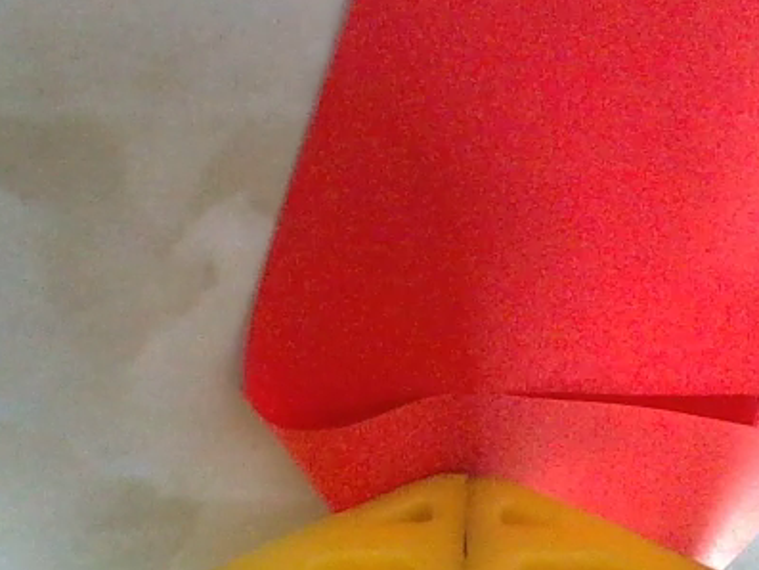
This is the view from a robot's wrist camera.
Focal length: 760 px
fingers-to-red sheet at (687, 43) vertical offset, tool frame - up: 56 millimeters
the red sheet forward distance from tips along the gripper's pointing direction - 12 millimeters
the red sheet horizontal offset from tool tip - right: 23 millimeters
